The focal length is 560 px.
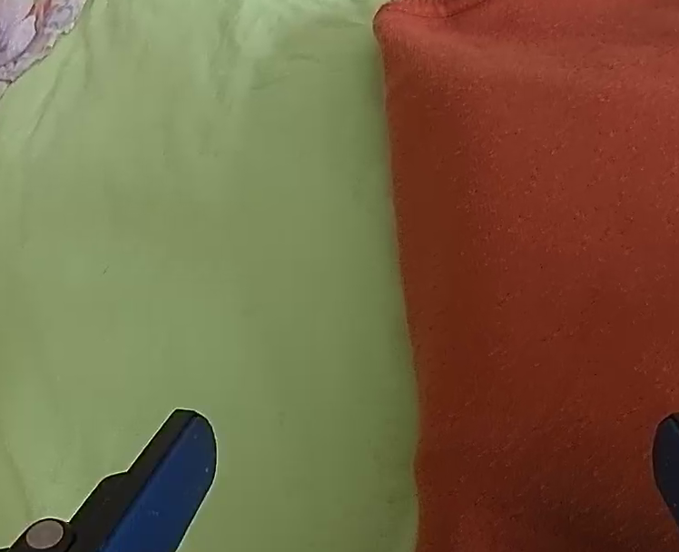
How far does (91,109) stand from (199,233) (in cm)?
18.6

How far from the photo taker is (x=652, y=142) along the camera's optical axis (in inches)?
7.25

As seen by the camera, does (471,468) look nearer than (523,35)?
Yes

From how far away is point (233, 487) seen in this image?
0.630 feet

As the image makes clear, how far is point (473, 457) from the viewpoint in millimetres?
154

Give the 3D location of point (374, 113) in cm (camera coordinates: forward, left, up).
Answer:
(29.3, -1.7, 8.7)

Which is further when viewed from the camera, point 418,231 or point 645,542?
point 418,231

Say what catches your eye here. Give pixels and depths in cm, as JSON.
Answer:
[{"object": "rust-orange knitted garment", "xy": [627, 266], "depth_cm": 16.4}, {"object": "lime-green sheet", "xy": [191, 193], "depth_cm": 29.5}]

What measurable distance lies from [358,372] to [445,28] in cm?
19.3

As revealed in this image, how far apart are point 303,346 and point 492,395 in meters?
0.086

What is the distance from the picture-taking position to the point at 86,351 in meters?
0.247

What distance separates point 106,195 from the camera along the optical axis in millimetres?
315

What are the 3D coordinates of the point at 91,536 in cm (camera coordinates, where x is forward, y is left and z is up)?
(7.3, 3.9, -3.9)

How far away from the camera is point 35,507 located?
0.202 metres

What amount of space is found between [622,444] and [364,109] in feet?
0.728

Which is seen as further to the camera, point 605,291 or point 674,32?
point 674,32

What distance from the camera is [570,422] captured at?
14.7cm

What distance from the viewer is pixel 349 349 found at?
214mm
